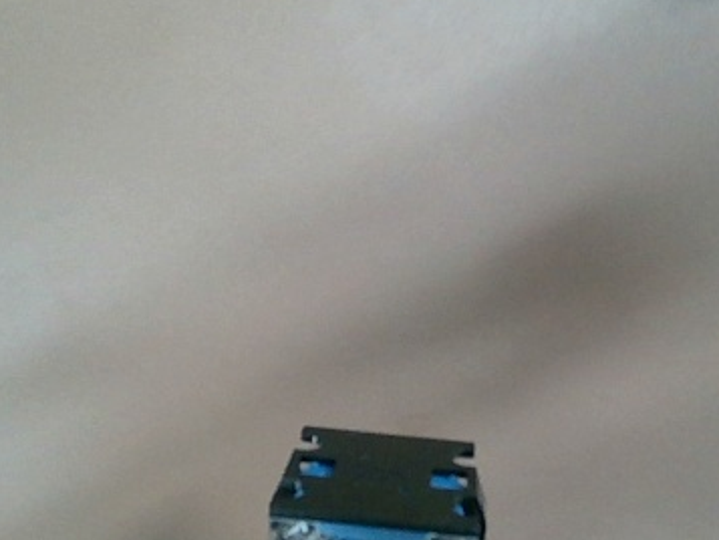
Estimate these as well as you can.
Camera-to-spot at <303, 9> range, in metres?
Roughly 0.412 m.

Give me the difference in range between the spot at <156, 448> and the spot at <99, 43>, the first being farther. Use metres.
Roughly 0.068 m.

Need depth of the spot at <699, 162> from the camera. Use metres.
Roughly 0.386 m.

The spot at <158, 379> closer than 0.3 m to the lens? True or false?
False.

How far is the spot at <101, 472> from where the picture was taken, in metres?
Roughly 0.525 m.

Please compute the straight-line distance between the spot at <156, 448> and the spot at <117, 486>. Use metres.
Roughly 0.044 m.

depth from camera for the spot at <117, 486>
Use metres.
Roughly 0.525 m.

